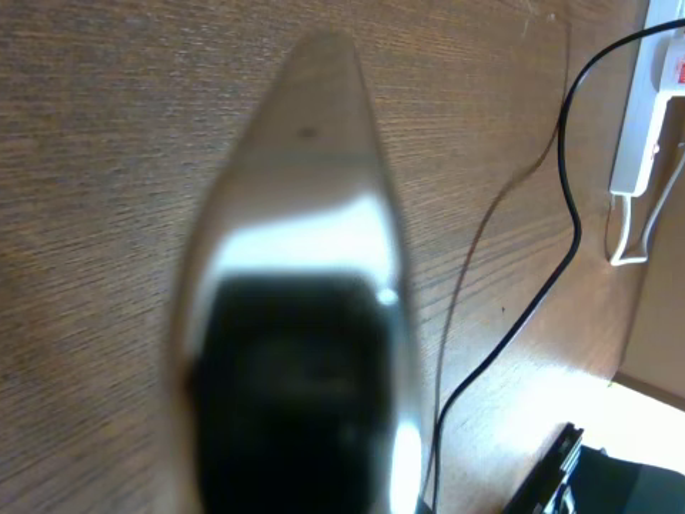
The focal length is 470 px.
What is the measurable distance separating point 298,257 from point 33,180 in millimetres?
88

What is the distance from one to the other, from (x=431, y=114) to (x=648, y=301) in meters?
0.801

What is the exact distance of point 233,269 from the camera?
15.1 centimetres

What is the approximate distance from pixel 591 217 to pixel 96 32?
1.567 ft

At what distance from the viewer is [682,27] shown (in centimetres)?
44.3

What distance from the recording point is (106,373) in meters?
0.129

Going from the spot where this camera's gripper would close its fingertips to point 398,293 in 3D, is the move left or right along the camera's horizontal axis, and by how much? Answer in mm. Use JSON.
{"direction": "right", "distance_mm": 31}

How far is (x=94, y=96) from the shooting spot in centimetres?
11.1

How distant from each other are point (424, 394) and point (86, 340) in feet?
0.685

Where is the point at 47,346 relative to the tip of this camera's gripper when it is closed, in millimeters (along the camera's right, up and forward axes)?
(-72, 11, 20)

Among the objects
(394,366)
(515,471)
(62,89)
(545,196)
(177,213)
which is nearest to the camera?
(62,89)

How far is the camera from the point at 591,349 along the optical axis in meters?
0.633

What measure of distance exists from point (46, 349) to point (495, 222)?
0.845ft

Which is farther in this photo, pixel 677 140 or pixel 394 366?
pixel 677 140

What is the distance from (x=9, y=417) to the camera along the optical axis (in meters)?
0.113

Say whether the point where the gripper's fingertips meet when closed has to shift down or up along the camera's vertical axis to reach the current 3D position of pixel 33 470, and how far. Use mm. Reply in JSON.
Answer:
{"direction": "down", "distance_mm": 23}

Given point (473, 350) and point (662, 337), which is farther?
point (662, 337)

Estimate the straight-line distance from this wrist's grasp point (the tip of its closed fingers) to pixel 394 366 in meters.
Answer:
0.156

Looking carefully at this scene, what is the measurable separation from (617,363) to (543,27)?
29.07 inches

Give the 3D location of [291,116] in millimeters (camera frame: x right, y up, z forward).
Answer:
(-17, 48, 156)

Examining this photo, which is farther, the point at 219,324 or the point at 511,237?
the point at 511,237

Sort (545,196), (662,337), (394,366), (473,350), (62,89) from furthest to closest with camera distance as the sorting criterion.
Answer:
(662,337) > (545,196) > (473,350) > (394,366) > (62,89)

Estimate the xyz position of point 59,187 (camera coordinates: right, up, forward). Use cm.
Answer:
(-6.8, 1.7, 10.9)

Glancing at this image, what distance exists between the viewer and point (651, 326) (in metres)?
0.836

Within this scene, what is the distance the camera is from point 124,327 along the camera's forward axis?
13.0 centimetres

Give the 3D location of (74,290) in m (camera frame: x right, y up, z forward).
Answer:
(-0.069, -0.009, 0.118)

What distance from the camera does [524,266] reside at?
360mm
